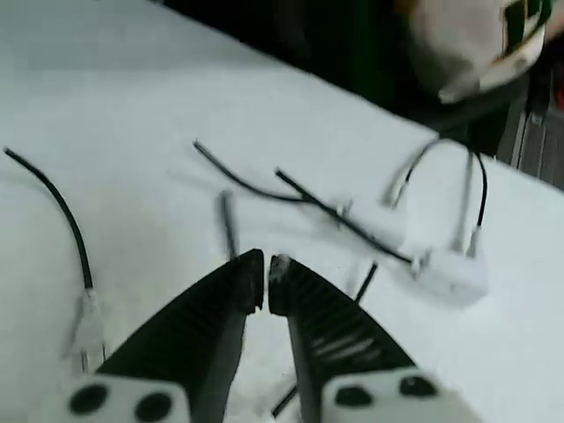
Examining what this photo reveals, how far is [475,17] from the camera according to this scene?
38.9 cm

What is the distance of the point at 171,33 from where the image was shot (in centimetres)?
42.9

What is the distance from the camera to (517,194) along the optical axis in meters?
0.379

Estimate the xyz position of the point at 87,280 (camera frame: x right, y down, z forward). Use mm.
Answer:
(-141, 48, 277)

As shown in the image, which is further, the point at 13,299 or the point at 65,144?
the point at 65,144

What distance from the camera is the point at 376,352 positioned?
0.293ft

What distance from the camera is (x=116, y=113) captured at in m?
0.364

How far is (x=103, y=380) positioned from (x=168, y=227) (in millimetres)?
242

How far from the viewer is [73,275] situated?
0.282 metres

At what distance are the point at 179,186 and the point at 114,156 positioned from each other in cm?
6.3

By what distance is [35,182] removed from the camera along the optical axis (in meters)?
0.316

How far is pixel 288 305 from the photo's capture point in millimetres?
122

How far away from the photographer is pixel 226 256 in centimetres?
30.6

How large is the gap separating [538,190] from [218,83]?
13.01 inches

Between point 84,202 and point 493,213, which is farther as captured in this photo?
point 493,213

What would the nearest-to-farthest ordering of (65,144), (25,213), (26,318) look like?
1. (26,318)
2. (25,213)
3. (65,144)

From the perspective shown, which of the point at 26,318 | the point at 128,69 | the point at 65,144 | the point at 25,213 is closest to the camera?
the point at 26,318

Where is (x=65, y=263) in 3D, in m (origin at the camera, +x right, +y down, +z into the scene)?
(-0.161, 0.037, 0.285)

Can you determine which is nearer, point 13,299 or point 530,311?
point 13,299

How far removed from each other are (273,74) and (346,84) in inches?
3.41

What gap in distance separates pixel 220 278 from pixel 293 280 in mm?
22

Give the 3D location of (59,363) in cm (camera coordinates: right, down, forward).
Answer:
(-14.6, 9.6, 25.1)

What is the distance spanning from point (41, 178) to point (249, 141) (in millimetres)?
170
